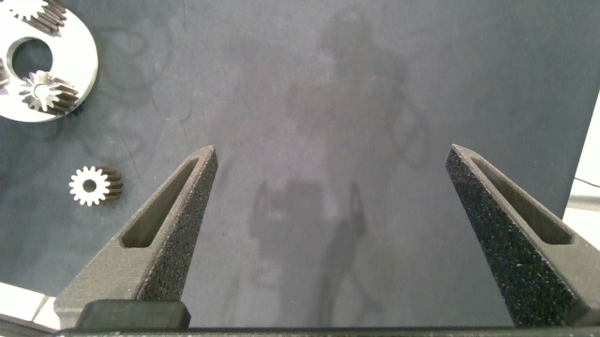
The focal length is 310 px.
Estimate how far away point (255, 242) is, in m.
0.346
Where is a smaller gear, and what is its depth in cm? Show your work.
Pixel: (97, 185)
Edge pixels: (96, 167), (96, 204)
Size in pixels = 204 - 167 = 37 px
Physical size ~ 4.0 cm
Distance from the camera = focal length * physical size / size in pixels = 310 * 4.0 / 37 = 33.5 cm
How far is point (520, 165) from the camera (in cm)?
35.4
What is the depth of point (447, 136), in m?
0.353
